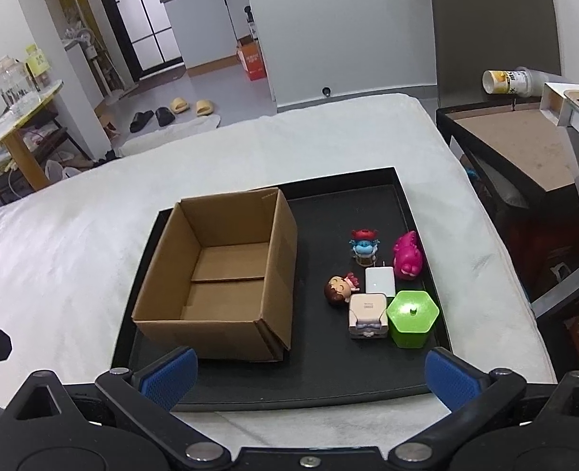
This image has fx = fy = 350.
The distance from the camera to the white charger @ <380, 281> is 16 in.
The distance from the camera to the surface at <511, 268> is 16 in.
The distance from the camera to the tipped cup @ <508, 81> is 27 in.
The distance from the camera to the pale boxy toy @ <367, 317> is 14 in.
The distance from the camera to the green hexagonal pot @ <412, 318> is 13 in.
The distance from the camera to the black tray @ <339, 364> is 15 in.
